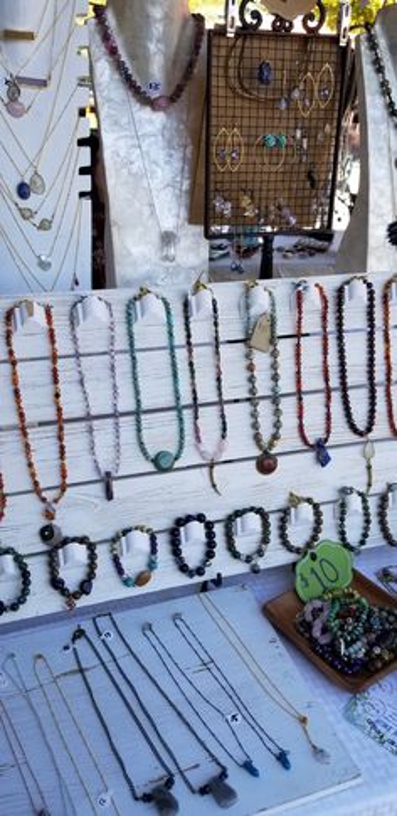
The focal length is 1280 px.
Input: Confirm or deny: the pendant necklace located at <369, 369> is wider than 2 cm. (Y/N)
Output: Y.
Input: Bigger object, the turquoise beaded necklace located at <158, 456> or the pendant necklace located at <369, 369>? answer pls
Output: The pendant necklace.
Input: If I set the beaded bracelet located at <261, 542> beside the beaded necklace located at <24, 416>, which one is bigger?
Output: The beaded necklace.
